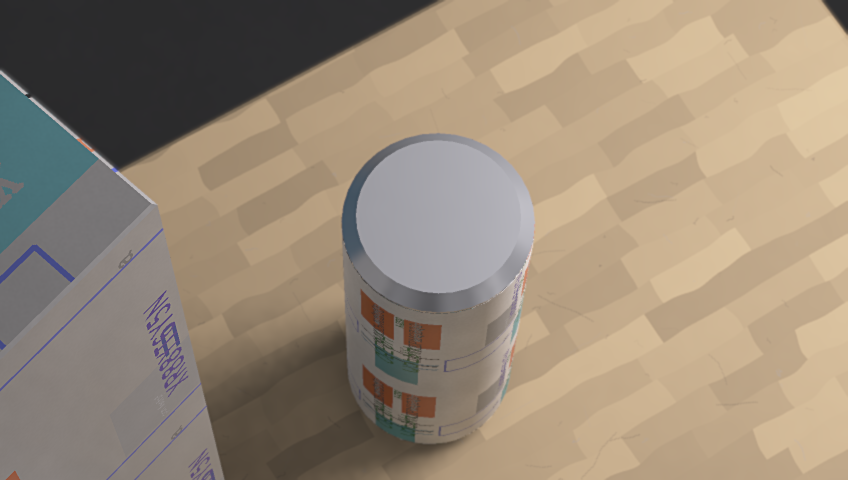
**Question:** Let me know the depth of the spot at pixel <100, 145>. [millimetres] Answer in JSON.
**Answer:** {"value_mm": 1525}

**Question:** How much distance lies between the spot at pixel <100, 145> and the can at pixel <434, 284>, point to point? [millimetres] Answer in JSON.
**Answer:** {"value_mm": 956}

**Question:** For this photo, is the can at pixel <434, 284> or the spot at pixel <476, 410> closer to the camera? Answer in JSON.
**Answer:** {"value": "can at pixel <434, 284>"}

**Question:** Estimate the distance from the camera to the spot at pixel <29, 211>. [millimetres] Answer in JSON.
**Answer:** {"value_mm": 432}

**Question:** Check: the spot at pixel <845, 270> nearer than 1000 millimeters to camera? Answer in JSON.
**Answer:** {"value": true}

